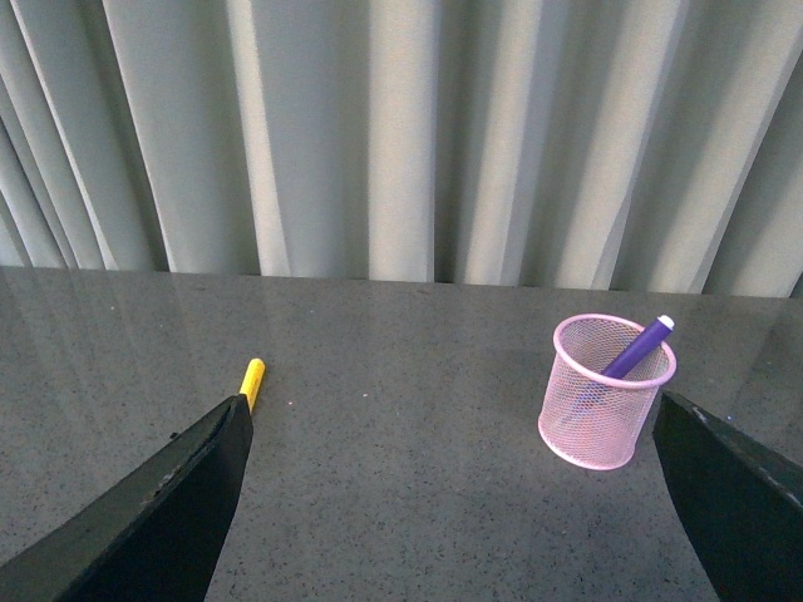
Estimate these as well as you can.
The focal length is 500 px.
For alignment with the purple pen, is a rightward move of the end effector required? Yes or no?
Yes
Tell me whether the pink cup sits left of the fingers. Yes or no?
No
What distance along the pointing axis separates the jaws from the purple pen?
Looks like 9.6 inches.
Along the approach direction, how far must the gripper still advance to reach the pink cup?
Around 8.3 inches to go.
